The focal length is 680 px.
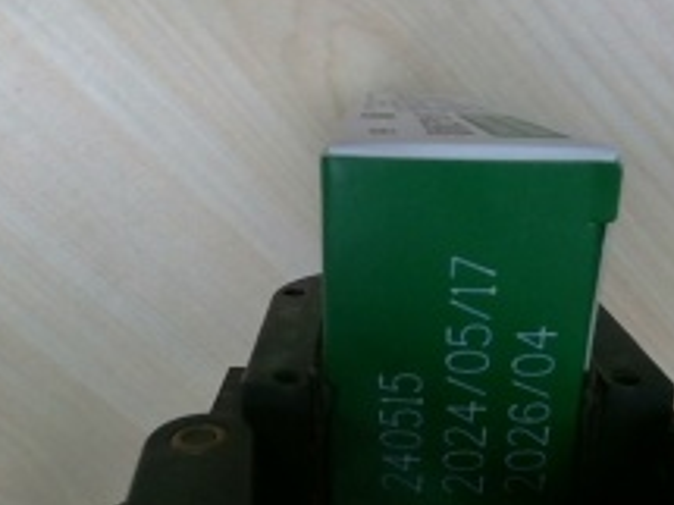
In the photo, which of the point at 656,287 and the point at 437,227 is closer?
the point at 437,227

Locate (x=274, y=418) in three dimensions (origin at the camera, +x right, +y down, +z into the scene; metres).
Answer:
(-0.007, 0.019, 0.076)

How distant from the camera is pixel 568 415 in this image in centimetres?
7.2

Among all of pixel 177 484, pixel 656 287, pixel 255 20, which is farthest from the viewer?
pixel 656 287

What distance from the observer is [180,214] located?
0.755 feet

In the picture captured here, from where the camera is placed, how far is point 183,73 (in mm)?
218

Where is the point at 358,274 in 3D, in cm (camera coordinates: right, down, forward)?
(0.2, 0.2, 6.9)

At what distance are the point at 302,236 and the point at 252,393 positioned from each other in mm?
158

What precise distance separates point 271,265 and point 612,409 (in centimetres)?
17.0

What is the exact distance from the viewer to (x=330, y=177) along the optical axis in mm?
66

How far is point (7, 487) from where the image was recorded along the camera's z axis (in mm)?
259

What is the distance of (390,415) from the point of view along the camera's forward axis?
0.242 ft

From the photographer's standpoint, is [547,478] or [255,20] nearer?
[547,478]

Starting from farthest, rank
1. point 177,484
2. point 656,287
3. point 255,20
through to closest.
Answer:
point 656,287 → point 255,20 → point 177,484

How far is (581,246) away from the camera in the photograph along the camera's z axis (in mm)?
67

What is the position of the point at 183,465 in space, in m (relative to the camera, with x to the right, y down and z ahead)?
(-0.015, 0.021, 0.068)

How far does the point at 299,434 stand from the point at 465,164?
3.5 centimetres

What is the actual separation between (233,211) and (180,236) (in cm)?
2.0

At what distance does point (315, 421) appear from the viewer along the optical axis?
3.00 inches

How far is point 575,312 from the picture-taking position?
0.069 m

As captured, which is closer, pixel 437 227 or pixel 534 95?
pixel 437 227

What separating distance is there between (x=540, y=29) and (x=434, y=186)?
17.0 cm
